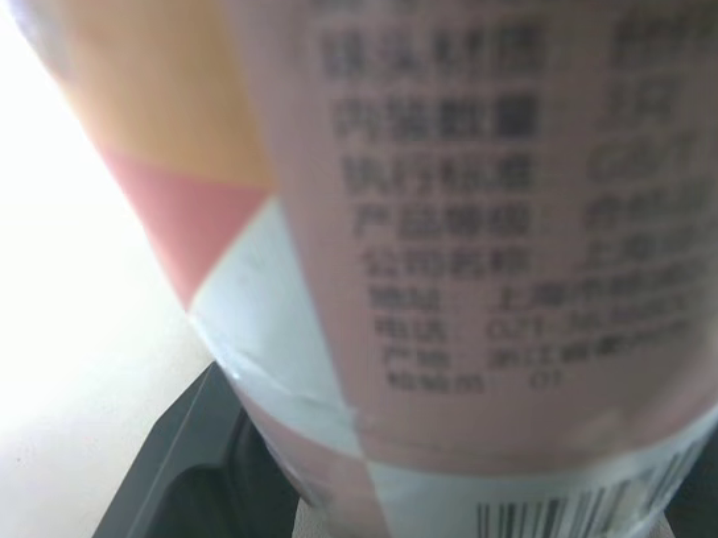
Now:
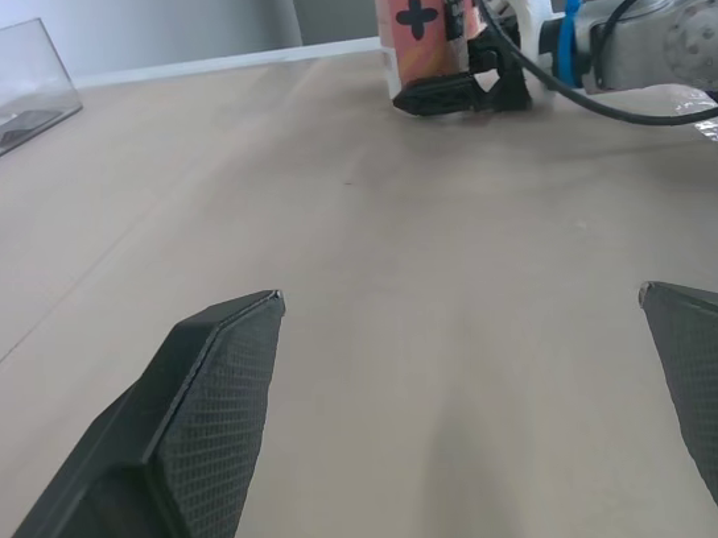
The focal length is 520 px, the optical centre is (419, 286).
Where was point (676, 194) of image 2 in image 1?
out of view
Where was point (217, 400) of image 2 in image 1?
on the gripper
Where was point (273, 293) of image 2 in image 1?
moved
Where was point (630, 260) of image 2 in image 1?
out of view
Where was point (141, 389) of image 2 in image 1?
on the gripper
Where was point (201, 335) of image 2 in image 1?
on the gripper
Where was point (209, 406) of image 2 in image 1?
on the gripper
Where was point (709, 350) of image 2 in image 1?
on the gripper
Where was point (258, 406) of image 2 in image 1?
on the gripper
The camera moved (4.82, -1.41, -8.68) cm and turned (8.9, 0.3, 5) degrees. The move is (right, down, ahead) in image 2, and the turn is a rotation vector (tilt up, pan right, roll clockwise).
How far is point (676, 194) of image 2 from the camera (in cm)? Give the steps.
In image 1: out of view, so can't triangulate
Depth ≈ 28.7 cm
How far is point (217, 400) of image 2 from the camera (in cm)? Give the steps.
In image 1: it moves with the camera, so can't triangulate
Depth ≈ 7.0 cm
